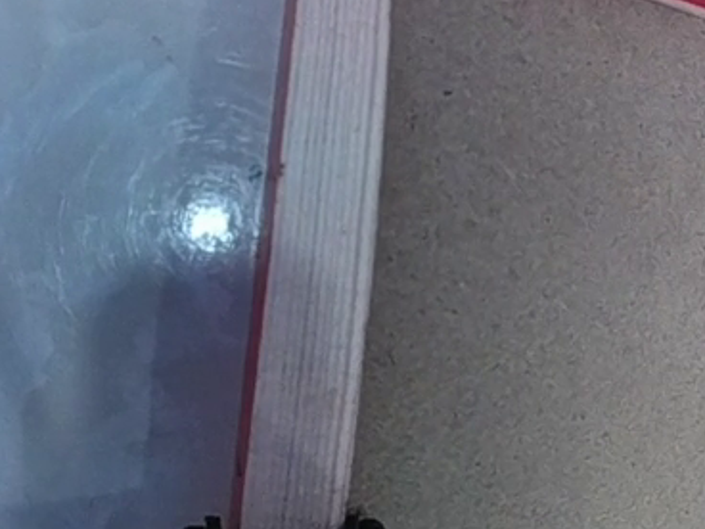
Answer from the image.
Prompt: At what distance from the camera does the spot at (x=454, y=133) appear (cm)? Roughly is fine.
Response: 11

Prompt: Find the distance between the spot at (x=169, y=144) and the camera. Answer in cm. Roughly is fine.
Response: 11

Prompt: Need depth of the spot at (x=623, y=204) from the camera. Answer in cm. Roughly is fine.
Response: 12

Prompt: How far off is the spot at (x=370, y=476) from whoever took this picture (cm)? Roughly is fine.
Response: 11

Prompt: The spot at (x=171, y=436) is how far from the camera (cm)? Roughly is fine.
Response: 11

